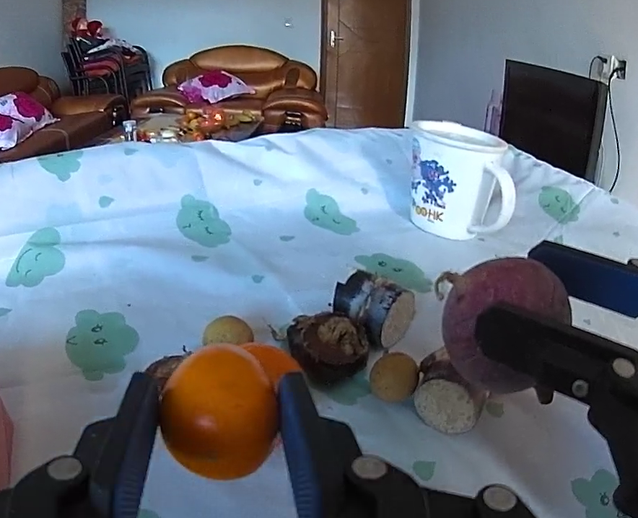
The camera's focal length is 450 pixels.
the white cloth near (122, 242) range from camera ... 0.3 m.
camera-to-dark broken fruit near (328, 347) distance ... 0.2 m.
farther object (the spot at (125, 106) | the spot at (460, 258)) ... The spot at (125, 106).
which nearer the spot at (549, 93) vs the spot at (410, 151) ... The spot at (410, 151).
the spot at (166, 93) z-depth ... 3.2 m.
